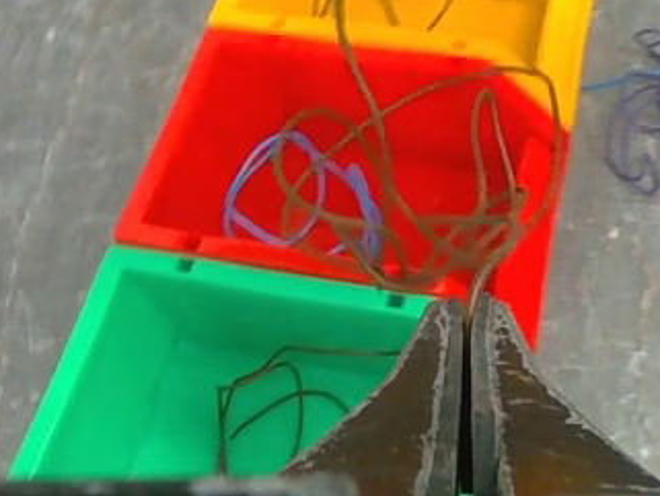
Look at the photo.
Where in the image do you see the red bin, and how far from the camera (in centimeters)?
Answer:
[214, 136], 44.0 cm
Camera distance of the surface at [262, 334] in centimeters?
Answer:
40.4 cm
